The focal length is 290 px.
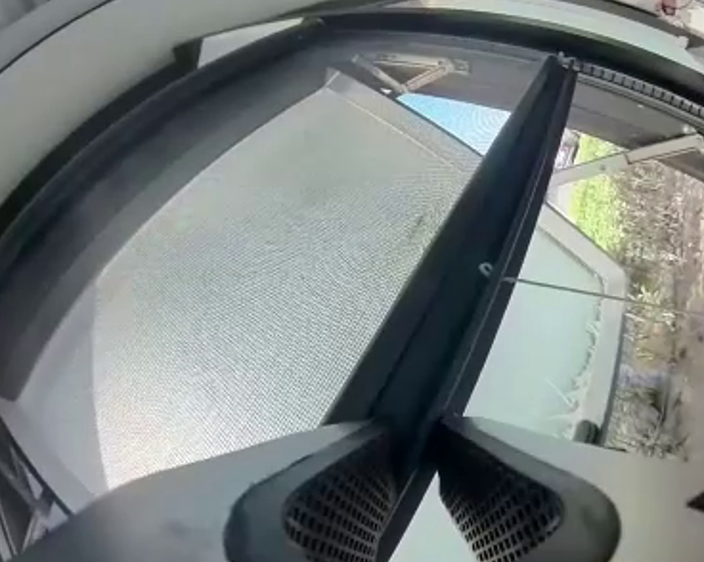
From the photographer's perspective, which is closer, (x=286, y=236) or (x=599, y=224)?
(x=286, y=236)

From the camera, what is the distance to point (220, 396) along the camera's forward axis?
0.334 m

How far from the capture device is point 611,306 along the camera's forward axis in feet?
1.393

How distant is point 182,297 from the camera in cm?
37.2

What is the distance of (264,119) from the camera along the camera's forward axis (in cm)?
48.5

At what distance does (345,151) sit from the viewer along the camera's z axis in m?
0.492

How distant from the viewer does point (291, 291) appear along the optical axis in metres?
0.393

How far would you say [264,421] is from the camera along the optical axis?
1.082 feet

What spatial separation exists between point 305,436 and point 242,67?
1.739ft

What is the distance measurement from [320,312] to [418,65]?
44.8 cm

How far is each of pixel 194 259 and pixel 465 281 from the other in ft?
1.265

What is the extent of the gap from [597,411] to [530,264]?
0.932ft

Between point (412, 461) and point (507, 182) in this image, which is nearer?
point (412, 461)

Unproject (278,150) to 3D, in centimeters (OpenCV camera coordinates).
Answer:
(-13.2, -22.3, 47.6)

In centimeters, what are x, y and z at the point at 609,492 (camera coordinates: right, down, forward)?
(5.2, 4.7, 3.8)

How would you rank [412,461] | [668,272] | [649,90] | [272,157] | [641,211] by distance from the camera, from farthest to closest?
[641,211] → [668,272] → [272,157] → [649,90] → [412,461]

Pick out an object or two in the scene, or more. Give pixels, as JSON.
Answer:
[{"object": "mesh", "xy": [255, 287]}]

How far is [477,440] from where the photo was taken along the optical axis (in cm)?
7.5
